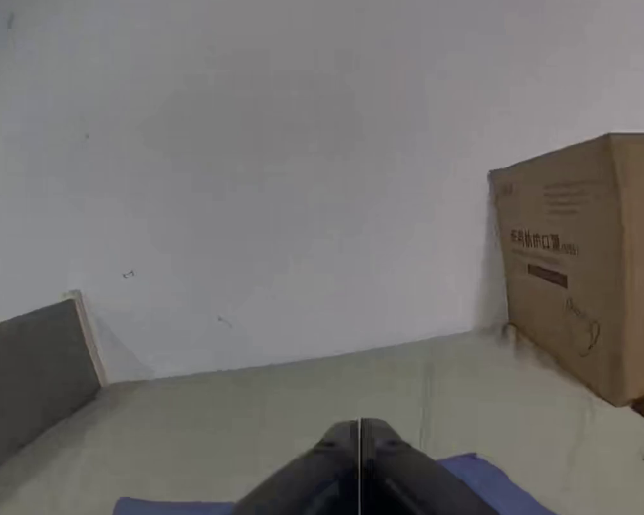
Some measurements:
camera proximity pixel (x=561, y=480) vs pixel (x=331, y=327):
pixel (x=561, y=480)
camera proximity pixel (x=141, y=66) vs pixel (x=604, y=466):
pixel (x=604, y=466)
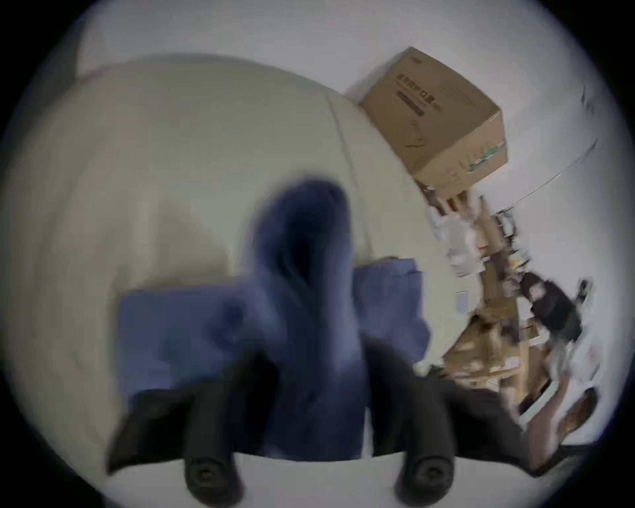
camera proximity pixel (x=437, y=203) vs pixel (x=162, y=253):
pixel (x=162, y=253)
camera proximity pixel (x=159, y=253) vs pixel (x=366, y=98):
pixel (x=159, y=253)
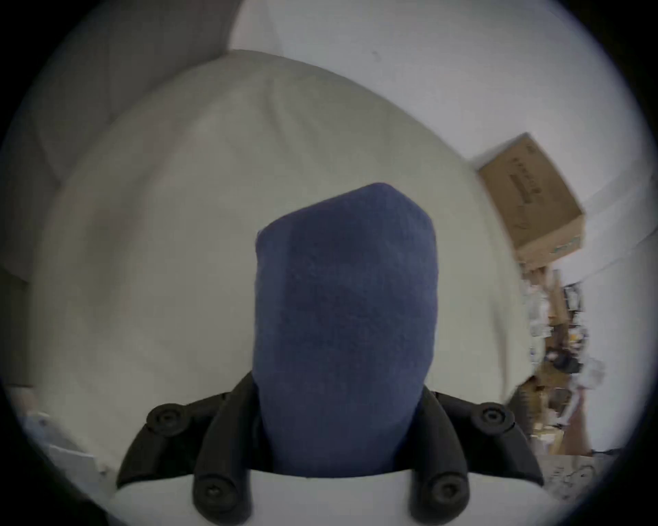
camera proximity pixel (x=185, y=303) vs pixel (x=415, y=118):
pixel (x=185, y=303)
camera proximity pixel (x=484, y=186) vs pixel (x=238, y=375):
pixel (x=238, y=375)
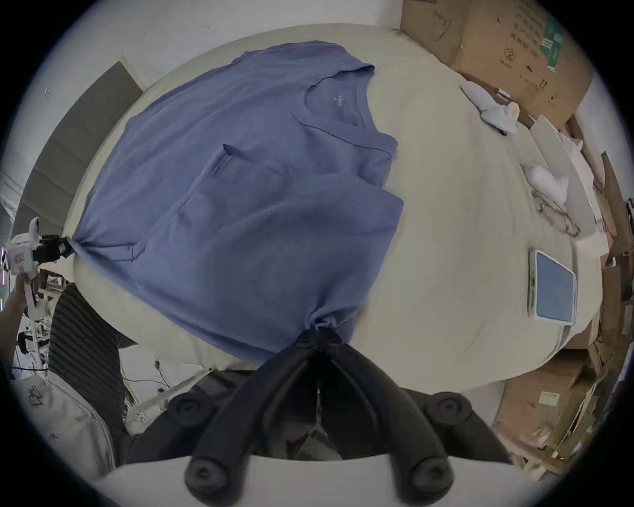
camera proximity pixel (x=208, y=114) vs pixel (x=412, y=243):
pixel (x=412, y=243)
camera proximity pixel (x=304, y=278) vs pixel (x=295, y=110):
pixel (x=304, y=278)
